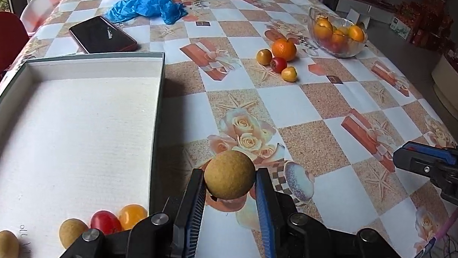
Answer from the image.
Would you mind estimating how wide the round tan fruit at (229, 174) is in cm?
Approx. 2.6 cm.
